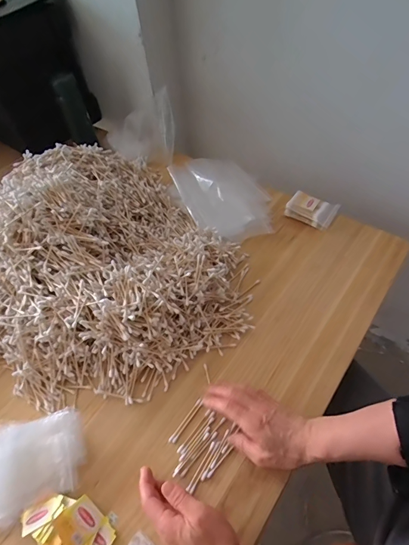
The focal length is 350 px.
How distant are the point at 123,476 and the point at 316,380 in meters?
0.290

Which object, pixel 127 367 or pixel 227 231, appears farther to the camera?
pixel 227 231

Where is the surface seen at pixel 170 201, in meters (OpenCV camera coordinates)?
(-0.068, -0.141, 0.690)

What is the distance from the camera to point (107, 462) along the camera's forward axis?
45.0cm

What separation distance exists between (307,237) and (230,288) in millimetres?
174

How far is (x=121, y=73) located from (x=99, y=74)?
76 millimetres

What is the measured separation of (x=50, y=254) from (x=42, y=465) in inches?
11.79

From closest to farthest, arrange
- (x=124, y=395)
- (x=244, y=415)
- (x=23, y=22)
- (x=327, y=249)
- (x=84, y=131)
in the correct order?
(x=244, y=415) → (x=124, y=395) → (x=327, y=249) → (x=23, y=22) → (x=84, y=131)

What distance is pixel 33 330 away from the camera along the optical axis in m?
0.520

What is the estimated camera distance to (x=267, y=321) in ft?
1.819

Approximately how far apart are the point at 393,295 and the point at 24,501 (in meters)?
0.777

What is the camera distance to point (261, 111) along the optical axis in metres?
0.757

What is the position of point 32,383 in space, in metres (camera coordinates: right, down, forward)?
(-0.255, 0.164, 0.516)

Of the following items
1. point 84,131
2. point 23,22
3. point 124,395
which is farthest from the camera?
point 84,131

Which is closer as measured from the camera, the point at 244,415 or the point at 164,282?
the point at 244,415

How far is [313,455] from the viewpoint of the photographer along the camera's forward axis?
0.382m

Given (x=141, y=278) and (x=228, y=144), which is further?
(x=228, y=144)

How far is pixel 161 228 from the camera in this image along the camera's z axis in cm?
66.0

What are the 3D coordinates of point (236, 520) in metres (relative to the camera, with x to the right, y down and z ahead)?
(0.038, 0.292, 0.410)

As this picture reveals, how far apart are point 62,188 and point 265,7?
460 millimetres

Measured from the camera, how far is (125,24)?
0.712 meters

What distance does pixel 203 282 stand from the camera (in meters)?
0.548

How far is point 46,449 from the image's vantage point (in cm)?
44.3
